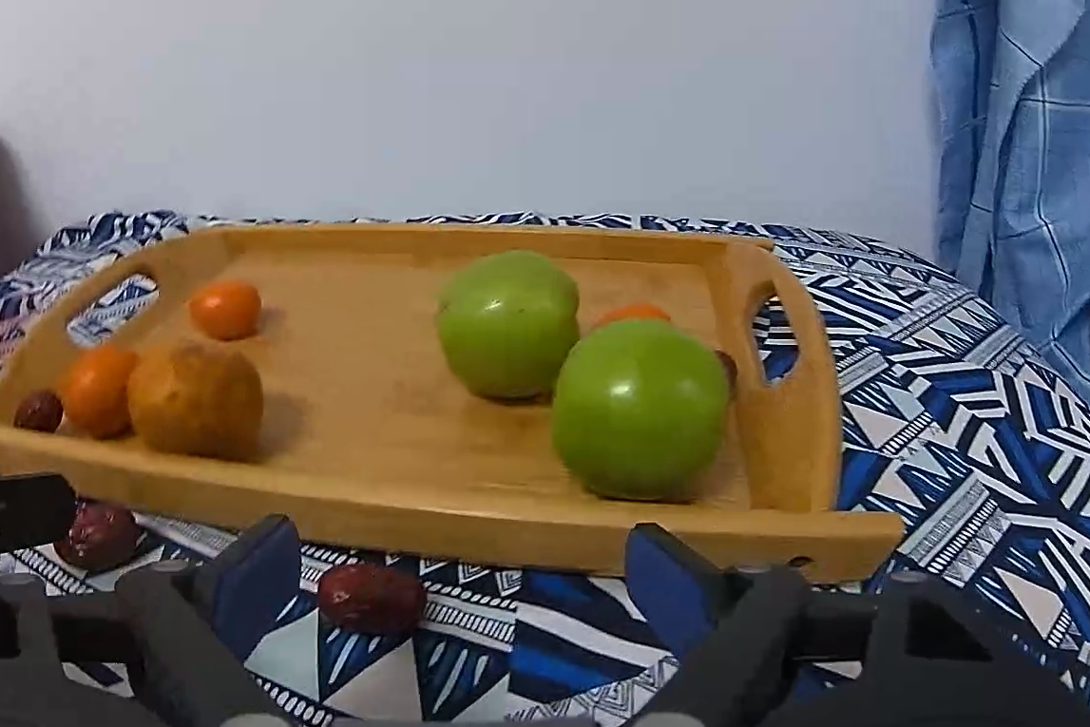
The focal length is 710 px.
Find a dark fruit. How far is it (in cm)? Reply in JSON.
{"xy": [370, 599], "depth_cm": 18.7}
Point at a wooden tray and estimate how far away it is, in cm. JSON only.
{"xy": [380, 453], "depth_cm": 26.1}
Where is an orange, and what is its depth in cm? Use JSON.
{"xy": [227, 307], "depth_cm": 33.9}
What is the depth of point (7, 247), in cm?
69.1
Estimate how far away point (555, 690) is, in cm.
17.6
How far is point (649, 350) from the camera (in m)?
0.206
